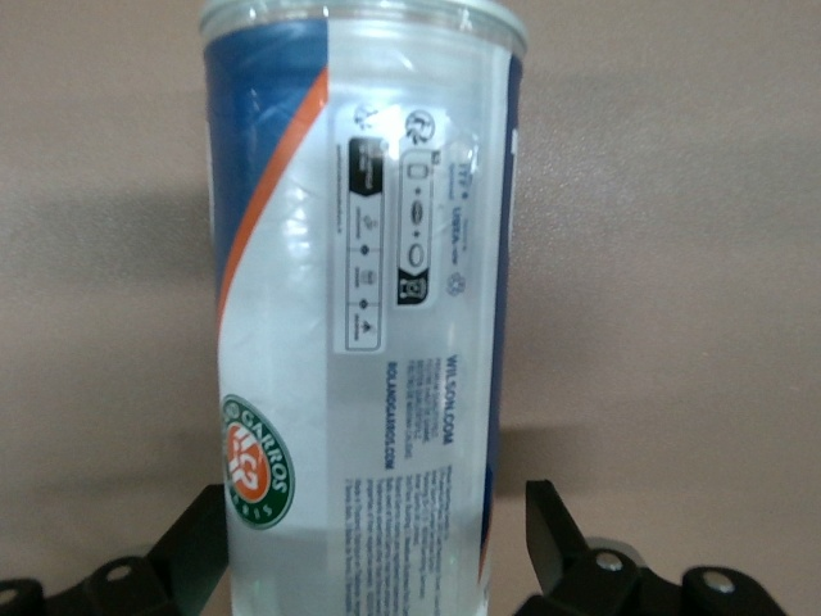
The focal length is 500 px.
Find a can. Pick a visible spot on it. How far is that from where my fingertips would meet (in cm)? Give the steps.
Where the fingertips would meet: pixel (380, 490), depth ≈ 16.4 cm
Can: pixel (363, 116), depth ≈ 8.9 cm
Forward = object depth − fingertip depth = 8.9 − 16.4 = -7.5 cm
Right of the fingertips ≈ 0.2 cm
Down from the fingertips ≈ -9.5 cm
Total distance = √(forward² + right² + down²) = √((-7.5)² + 0.2² + (-9.5)²) = 12.1 cm
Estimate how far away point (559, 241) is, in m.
0.16
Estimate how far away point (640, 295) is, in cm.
16.7
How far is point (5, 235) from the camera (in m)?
0.16
